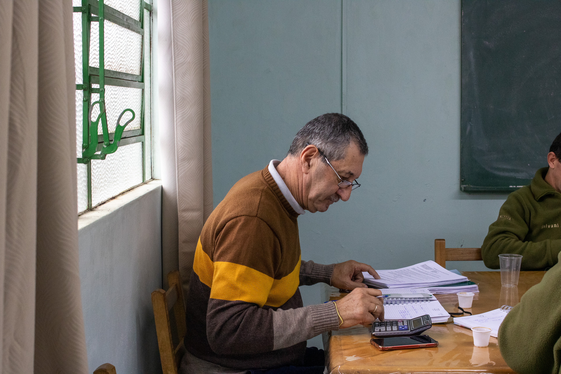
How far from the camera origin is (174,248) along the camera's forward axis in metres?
1.84

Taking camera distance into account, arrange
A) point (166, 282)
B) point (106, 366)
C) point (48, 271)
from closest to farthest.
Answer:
point (48, 271)
point (106, 366)
point (166, 282)

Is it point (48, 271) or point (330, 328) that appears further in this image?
point (330, 328)

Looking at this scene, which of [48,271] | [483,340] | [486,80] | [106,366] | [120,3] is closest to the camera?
[48,271]

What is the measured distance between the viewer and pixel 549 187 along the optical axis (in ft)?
6.68

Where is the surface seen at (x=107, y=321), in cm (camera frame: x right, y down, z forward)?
(-45, 35, 118)

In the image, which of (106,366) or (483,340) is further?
(483,340)

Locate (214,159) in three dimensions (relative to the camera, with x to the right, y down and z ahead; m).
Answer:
(-0.40, -0.16, 2.72)

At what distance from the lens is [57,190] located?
1.93 ft

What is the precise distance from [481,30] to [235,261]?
2.22 m

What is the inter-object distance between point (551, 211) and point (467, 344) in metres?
1.21

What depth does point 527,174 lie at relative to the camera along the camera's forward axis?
2682 mm

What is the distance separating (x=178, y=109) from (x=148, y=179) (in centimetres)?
35

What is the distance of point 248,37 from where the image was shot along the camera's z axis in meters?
2.66

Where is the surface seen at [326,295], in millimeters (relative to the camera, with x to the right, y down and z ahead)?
(163, 382, 1582)

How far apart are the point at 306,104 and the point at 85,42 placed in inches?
64.1

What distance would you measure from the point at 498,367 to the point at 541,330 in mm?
182

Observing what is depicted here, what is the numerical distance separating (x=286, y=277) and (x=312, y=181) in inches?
12.0

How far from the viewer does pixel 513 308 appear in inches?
38.1

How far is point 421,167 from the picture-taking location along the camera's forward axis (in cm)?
270

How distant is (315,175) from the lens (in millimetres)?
1398

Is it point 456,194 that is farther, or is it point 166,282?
point 456,194

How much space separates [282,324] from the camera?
46.6 inches
